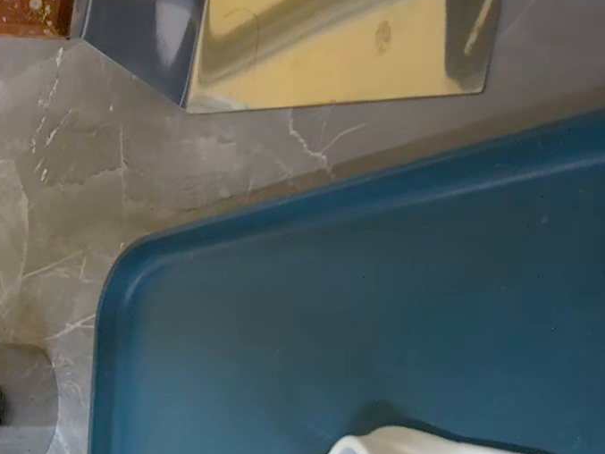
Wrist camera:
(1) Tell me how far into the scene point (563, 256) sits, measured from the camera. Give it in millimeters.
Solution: Looks like 169 mm.
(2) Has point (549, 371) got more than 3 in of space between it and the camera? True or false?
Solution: True
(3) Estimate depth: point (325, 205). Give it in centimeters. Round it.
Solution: Looks like 21 cm.
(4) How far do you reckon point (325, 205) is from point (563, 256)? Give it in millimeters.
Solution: Approximately 73 mm.
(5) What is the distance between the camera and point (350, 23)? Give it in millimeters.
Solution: About 231 mm.
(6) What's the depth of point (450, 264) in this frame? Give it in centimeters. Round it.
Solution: About 19 cm from the camera.
